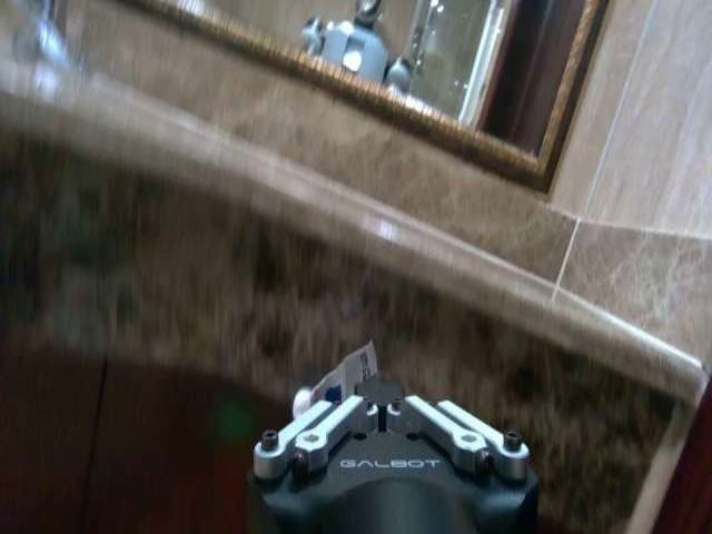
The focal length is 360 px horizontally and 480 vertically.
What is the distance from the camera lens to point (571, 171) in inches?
28.07
